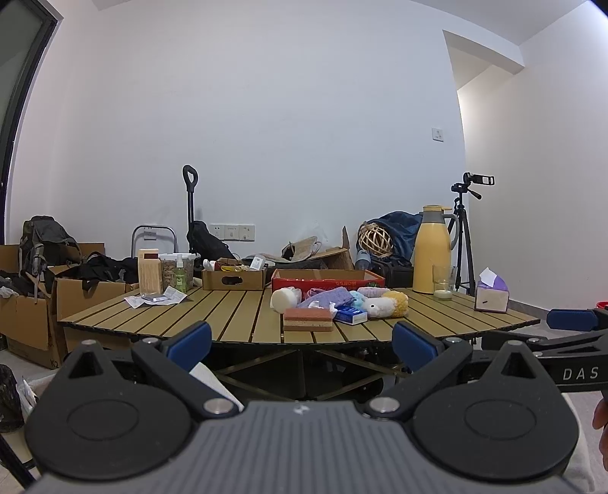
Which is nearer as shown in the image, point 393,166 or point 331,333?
point 331,333

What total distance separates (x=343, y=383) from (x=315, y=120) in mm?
1453

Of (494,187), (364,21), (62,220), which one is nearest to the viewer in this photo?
(62,220)

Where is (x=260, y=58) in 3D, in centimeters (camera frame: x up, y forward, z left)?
(126.3, 150.3, 27.2)

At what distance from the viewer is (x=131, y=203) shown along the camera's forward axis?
1486 mm

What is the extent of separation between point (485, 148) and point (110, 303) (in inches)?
132.46

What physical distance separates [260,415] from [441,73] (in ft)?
7.627

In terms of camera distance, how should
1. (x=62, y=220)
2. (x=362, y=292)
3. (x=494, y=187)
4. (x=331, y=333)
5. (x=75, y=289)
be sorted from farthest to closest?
(x=494, y=187) → (x=62, y=220) → (x=75, y=289) → (x=362, y=292) → (x=331, y=333)

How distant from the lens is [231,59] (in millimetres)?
1485

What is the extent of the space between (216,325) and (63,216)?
1.723m

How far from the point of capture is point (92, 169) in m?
1.432

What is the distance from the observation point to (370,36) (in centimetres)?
154.9

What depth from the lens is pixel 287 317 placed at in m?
0.572

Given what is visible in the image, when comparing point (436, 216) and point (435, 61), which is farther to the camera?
point (435, 61)

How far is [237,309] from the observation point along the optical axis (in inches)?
28.39

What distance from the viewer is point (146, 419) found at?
48 millimetres

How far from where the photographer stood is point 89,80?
135.8cm

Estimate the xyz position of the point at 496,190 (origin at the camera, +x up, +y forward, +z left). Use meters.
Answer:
(0.645, 2.339, -1.963)

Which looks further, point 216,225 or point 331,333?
point 216,225

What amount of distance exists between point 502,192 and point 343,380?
2653 millimetres

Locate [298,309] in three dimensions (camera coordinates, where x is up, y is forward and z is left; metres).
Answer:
(-0.120, 0.609, 0.008)

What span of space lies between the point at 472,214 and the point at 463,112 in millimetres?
1311

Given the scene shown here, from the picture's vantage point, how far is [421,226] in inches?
37.94
